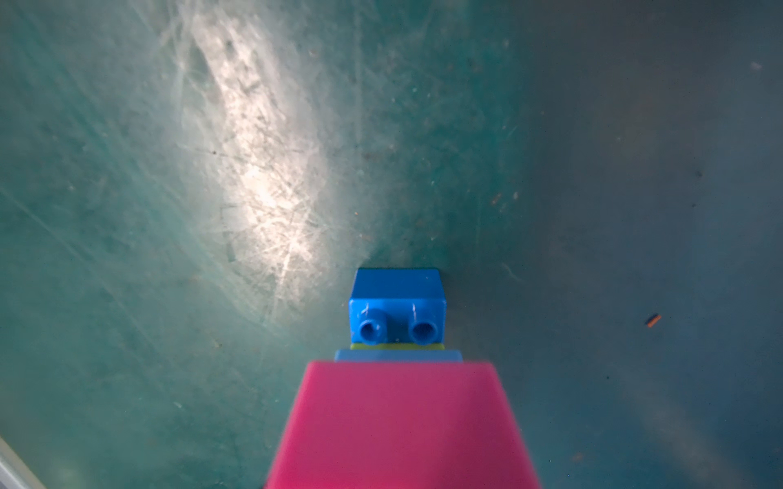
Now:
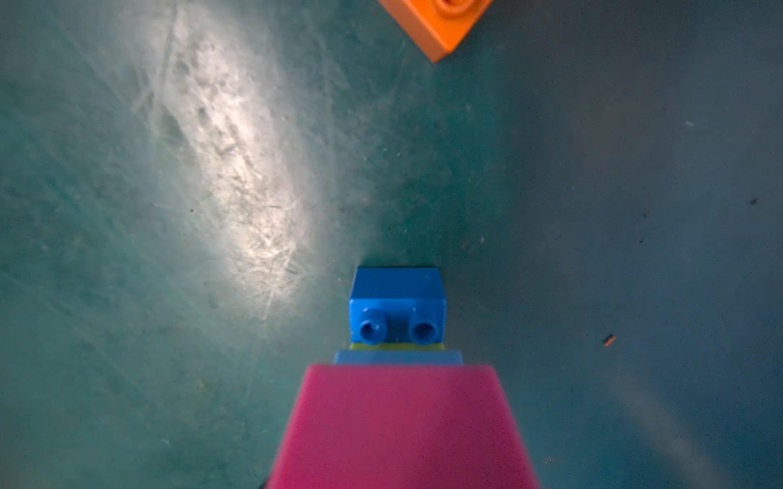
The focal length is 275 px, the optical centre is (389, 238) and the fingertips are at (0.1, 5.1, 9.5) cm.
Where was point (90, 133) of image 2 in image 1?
[119, 66]
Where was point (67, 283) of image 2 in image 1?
[90, 227]
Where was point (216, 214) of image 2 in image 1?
[238, 158]
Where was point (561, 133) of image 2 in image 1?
[607, 75]
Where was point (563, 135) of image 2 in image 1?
[609, 77]
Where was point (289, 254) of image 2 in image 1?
[310, 204]
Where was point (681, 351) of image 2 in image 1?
[738, 339]
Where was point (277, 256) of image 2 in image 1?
[298, 206]
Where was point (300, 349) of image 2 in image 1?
[317, 311]
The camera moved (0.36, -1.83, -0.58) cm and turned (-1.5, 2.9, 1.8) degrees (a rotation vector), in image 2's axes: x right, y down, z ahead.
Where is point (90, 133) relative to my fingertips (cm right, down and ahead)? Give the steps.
In image 1: (119, 66)
Lens distortion: small
Corrected for the turn = (119, 66) rotated by (1.5, -2.9, -1.8) degrees = (79, 55)
Parallax in y = 55 − 133 = -78 px
Pixels from centre = 55 − 238 = -183 px
Depth = (focal length × move down − pixels from centre × move ahead) ÷ parallax = (275 × (-1.83) − (-183) × (-0.58)) ÷ (-78) = (-503.25 − 106.14) ÷ (-78) = -609.39 ÷ (-78) = 7.8 cm
Right of the camera ≈ -8.5 cm
Down from the camera ≈ -2.8 cm
From the fingertips = (right, down, depth) − fingertips = (-8.5, -2.8, 7.8) − (0.1, 5.1, 9.5) = (-8.6, -7.9, -1.7) cm
Would closing now pinch that exact spot? no
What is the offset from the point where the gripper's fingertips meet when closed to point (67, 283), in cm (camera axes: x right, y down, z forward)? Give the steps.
In image 1: (90, 227)
Lens distortion: small
Corrected for the turn = (90, 227) rotated by (1.5, -2.9, -1.8) degrees = (57, 229)
Parallax in y = 229 − 283 = -54 px
Pixels from centre = 229 − 238 = -9 px
Depth = (focal length × move down − pixels from centre × move ahead) ÷ parallax = (275 × (-1.83) − (-9) × (-0.58)) ÷ (-54) = (-503.25 − 5.22) ÷ (-54) = -508.47 ÷ (-54) = 9.4 cm
Right of the camera = (x − centre x) × depth ÷ focal length = (67 − 389) × 9.4 ÷ 275 = -11.0 cm
Down from the camera = (y − centre y) × depth ÷ focal length = (283 − 238) × 9.4 ÷ 275 = 1.5 cm
From the fingertips = (right, down, depth) − fingertips = (-11.0, 1.5, 9.4) − (0.1, 5.1, 9.5) = (-11.1, -3.6, -0.1) cm
Would closing now pinch that exact spot? no
